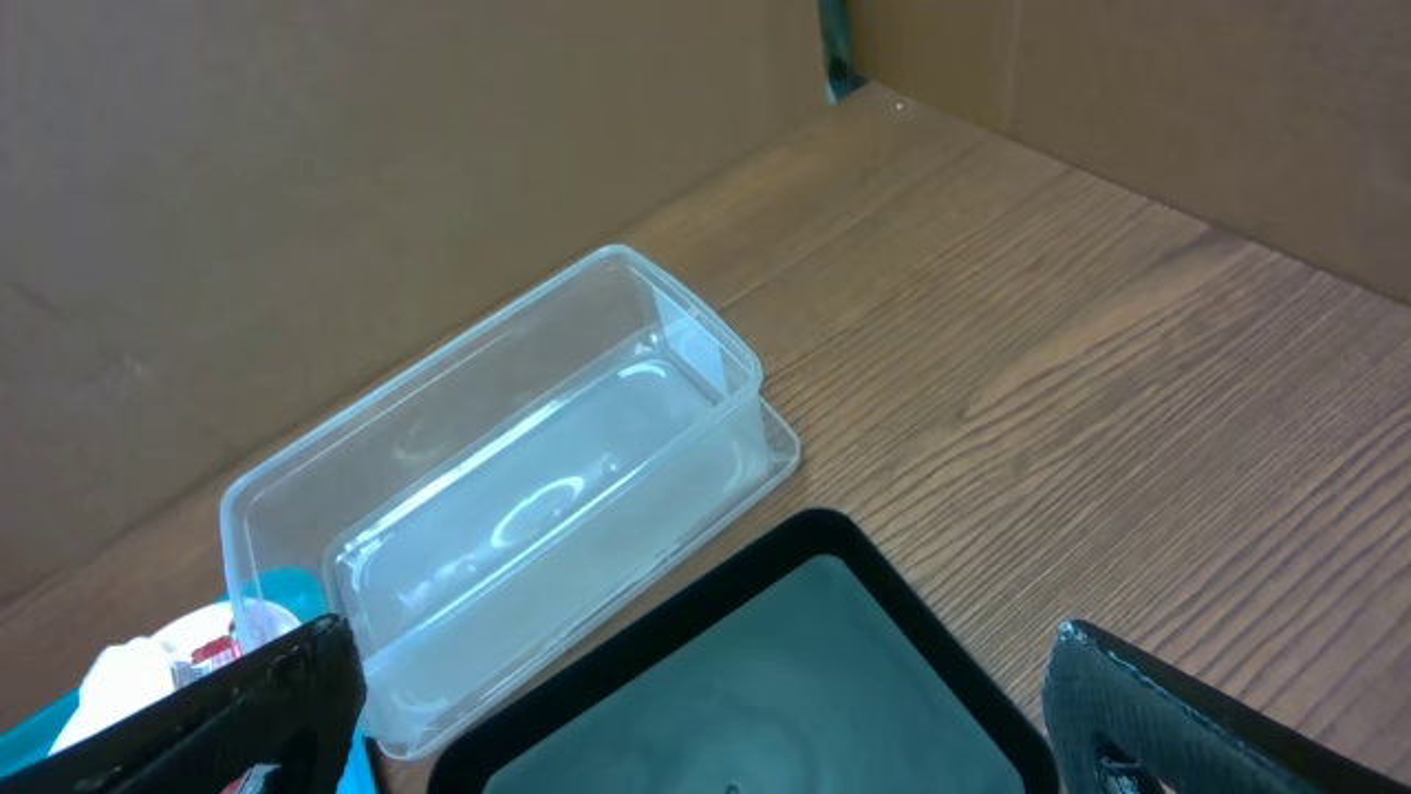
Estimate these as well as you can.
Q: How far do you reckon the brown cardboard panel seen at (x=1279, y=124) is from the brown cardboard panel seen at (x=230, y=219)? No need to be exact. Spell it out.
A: Seventy-three centimetres.
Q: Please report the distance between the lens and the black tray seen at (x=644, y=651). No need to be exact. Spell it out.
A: Forty-two centimetres.
